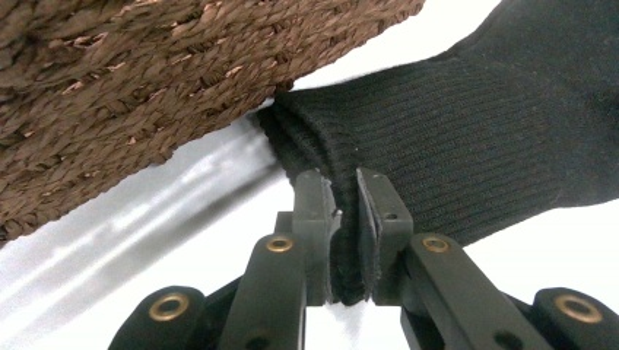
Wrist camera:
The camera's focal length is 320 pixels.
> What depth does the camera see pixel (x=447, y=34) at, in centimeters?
14.8 cm
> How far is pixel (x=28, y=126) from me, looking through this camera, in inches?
2.9 in
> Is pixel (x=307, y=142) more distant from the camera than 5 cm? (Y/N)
Y
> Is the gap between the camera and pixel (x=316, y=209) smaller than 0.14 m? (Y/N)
Y
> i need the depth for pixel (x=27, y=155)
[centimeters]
7.9 cm
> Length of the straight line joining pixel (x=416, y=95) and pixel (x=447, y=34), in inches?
2.4 in
